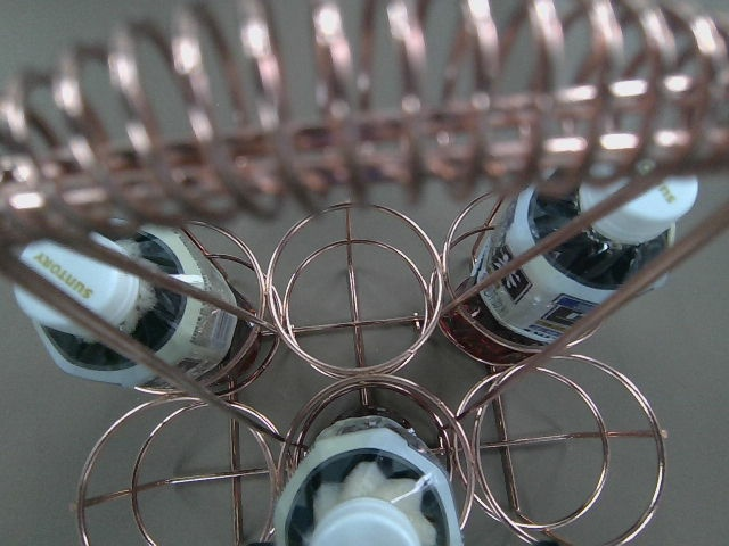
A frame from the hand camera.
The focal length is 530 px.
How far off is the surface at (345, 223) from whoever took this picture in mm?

388

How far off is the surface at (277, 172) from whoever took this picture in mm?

85

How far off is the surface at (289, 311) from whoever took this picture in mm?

371

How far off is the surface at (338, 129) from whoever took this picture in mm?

91

